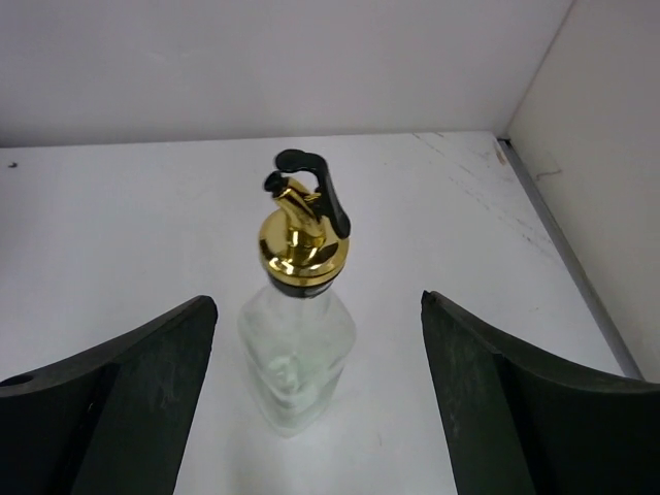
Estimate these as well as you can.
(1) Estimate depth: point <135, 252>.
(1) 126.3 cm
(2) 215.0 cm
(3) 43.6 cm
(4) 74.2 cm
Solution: (3) 43.6 cm
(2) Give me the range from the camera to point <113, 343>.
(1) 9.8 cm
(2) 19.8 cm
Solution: (1) 9.8 cm
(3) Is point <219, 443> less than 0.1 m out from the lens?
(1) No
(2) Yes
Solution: (1) No
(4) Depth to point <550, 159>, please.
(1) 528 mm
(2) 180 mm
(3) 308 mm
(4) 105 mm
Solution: (1) 528 mm
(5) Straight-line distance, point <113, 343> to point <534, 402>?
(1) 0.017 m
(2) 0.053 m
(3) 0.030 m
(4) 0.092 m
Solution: (4) 0.092 m
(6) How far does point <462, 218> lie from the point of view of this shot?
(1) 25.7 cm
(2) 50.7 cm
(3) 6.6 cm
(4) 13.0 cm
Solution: (2) 50.7 cm
